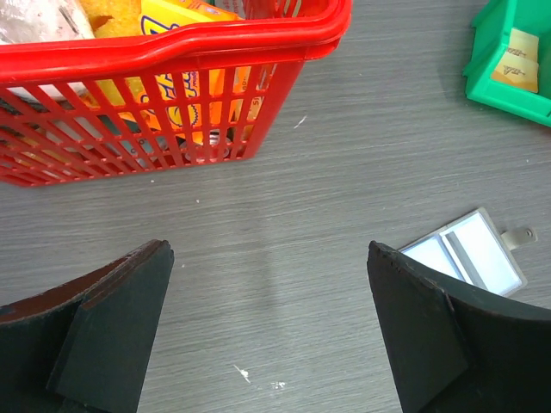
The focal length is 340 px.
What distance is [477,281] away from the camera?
0.39m

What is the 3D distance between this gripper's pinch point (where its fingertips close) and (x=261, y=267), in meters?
0.22

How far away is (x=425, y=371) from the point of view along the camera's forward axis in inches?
3.71

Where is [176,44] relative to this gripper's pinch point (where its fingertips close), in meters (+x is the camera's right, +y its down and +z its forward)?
(-0.042, -0.092, 0.002)

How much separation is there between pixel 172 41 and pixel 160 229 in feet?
0.81

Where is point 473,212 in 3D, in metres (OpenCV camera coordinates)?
(0.242, 0.004, 0.411)

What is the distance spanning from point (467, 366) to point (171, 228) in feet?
1.08

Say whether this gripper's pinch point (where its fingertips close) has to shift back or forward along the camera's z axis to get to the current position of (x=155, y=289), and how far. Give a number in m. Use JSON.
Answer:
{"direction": "back", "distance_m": 0.020}

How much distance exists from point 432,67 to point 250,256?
362 mm

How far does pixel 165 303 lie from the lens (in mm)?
345

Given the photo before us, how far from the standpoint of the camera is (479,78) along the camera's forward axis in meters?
0.41

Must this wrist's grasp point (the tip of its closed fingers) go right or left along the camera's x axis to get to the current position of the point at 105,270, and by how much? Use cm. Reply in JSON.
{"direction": "left", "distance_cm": 5.1}

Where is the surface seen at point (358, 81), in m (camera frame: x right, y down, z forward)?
(0.108, -0.168, 0.444)

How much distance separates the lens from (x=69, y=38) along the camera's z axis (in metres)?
0.21

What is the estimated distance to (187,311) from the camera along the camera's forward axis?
0.35m

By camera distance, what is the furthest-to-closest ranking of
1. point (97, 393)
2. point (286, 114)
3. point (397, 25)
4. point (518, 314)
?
point (397, 25), point (286, 114), point (97, 393), point (518, 314)

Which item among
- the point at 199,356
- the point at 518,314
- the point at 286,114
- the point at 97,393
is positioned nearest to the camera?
the point at 518,314

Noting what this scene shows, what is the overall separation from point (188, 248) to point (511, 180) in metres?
0.41

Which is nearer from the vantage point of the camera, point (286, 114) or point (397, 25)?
point (286, 114)

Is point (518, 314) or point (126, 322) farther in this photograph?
point (126, 322)

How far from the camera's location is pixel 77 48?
14.5cm

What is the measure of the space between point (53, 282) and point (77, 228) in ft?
0.19

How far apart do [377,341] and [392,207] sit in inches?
6.00

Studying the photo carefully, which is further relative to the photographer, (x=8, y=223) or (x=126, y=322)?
(x=8, y=223)

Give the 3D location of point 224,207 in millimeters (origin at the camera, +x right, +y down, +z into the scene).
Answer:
(-58, -1, 378)

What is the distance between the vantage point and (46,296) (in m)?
0.09

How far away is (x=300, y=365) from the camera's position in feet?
1.14
